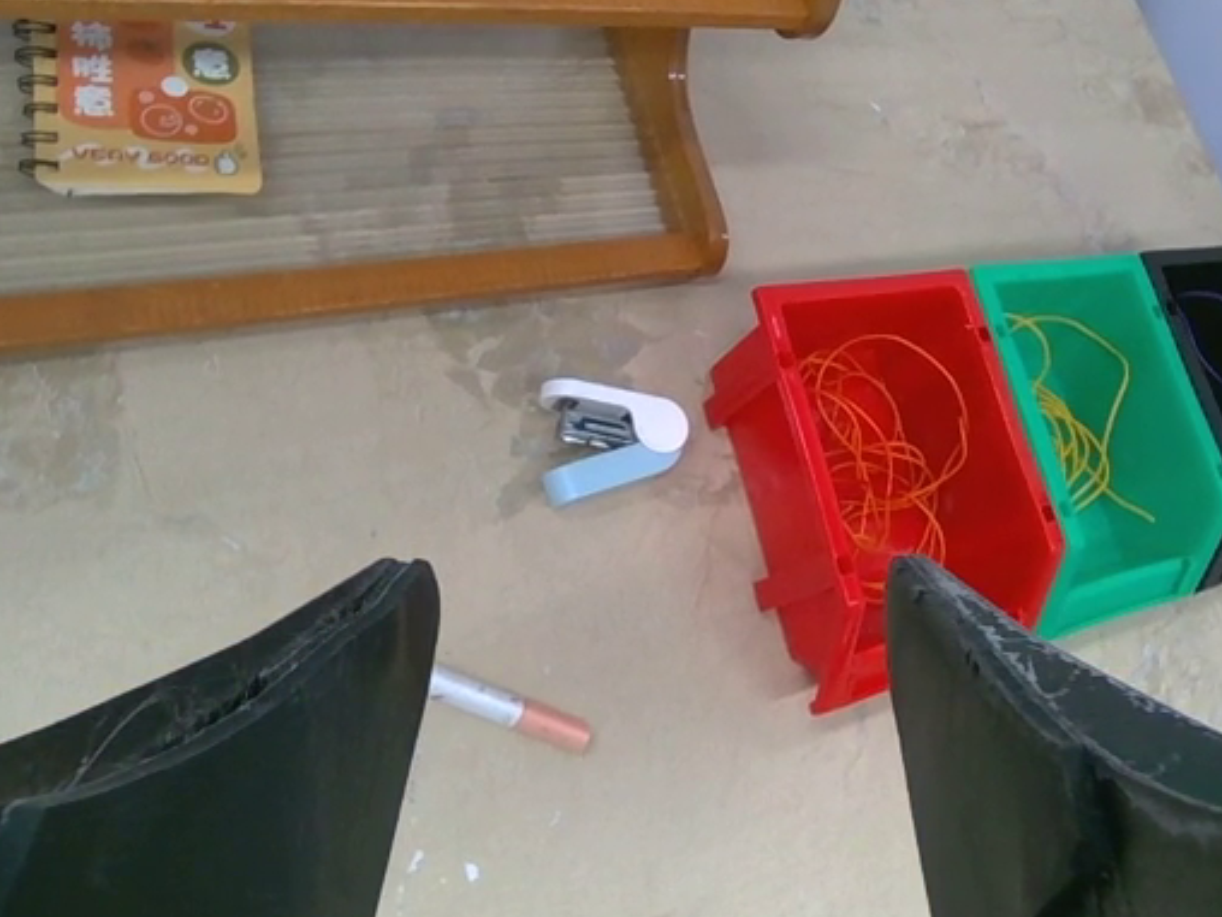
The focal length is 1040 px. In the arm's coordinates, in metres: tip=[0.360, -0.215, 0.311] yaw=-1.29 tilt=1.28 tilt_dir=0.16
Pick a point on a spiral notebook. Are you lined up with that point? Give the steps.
Spiral notebook: pixel (138, 87)
Where the gripper would land, going straight down: (385, 764)
Gap right in the image ~ -0.137 m
Gap up in the image ~ 0.252 m
Image right, in the arm's axes = (cos(yaw), sin(yaw)) = (cos(-1.29), sin(-1.29)) = (0.277, -0.961)
Image up, in the arm's axes = (-sin(yaw), cos(yaw)) = (0.961, 0.277)
Move = gap right * image right + gap up * image up = -0.137 * (0.277, -0.961) + 0.252 * (0.961, 0.277) = (0.204, 0.201) m
Goal = tip + move = (0.360, -0.215) + (0.204, 0.201) = (0.564, -0.014) m
Length of the move = sqrt(0.204**2 + 0.201**2) = 0.286 m
Lined up (within 0.02 m)? 0.286 >= 0.02, so no
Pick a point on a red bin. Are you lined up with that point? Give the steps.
Red bin: pixel (876, 316)
Where the gripper would land, going straight down: (385, 764)
Gap right in the image ~ 0.186 m
Gap up in the image ~ 0.199 m
Image right, in the arm's axes = (cos(yaw), sin(yaw)) = (cos(-1.29), sin(-1.29)) = (0.277, -0.961)
Image up, in the arm's axes = (-sin(yaw), cos(yaw)) = (0.961, 0.277)
Move = gap right * image right + gap up * image up = 0.186 * (0.277, -0.961) + 0.199 * (0.961, 0.277) = (0.243, -0.124) m
Goal = tip + move = (0.360, -0.215) + (0.243, -0.124) = (0.603, -0.339) m
Length of the move = sqrt(0.243**2 + (-0.124)**2) = 0.273 m
Lined up (within 0.02 m)? 0.273 >= 0.02, so no
